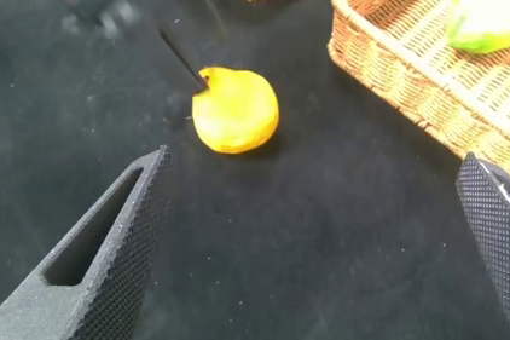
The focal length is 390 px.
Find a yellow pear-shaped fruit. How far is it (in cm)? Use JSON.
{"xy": [233, 109], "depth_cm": 32.1}
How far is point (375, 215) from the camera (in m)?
0.33
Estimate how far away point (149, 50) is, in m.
0.25
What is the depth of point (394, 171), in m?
0.34
